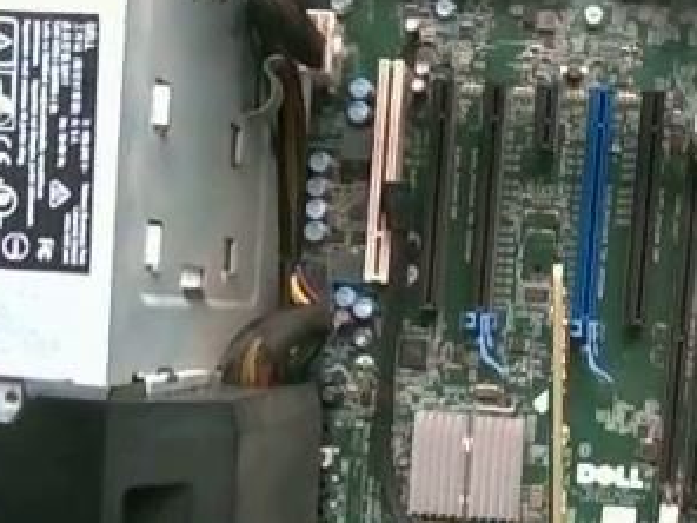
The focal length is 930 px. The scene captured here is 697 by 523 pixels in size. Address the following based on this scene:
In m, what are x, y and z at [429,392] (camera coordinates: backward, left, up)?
(-0.372, -0.033, -0.053)

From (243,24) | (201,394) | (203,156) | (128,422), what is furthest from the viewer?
(243,24)

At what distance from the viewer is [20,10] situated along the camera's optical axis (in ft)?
0.83

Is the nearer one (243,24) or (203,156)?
(203,156)

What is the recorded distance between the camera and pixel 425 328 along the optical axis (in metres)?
0.37

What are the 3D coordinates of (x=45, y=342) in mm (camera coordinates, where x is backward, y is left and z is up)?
(-249, 76, -21)

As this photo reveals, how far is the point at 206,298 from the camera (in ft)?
1.04

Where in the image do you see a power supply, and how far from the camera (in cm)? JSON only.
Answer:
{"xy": [12, 104], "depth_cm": 25.4}

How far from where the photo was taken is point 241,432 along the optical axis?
27.2 cm

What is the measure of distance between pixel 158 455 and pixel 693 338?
0.688 feet

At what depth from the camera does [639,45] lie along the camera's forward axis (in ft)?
1.19

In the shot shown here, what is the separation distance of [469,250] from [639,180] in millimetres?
72

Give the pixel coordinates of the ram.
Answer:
(559, 479)

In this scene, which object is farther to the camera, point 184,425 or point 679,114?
point 679,114

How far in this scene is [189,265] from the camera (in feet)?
0.98

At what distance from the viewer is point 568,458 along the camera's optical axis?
35.8 centimetres

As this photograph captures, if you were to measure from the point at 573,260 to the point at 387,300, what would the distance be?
0.247ft

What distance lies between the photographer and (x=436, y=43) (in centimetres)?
38.1

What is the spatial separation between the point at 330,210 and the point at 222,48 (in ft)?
0.29
